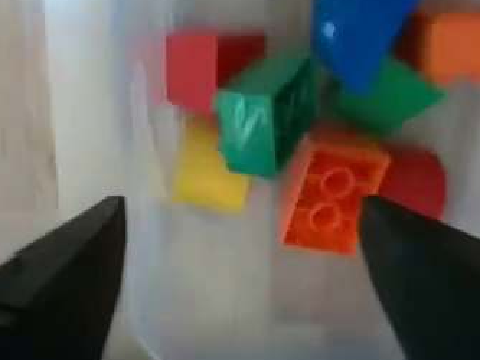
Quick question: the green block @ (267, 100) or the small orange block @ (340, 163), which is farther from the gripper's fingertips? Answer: The small orange block
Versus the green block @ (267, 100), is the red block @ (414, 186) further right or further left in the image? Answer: Right
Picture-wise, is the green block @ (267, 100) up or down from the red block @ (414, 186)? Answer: Up
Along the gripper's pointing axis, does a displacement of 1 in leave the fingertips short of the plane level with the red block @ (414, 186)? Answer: Yes
